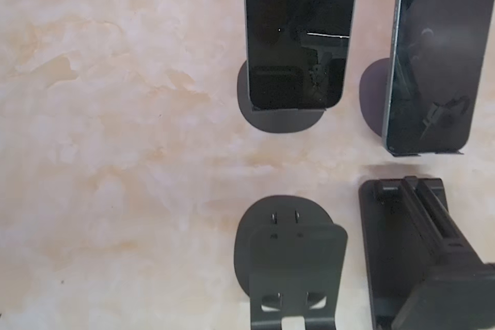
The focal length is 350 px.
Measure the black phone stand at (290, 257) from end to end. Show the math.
Physical size ≈ 9.3 cm
Endpoints: (290, 195), (290, 316)
Size in the image = 316 - 195 = 121 px
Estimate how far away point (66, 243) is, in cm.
27.3
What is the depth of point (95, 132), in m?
0.303
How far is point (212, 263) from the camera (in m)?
0.272
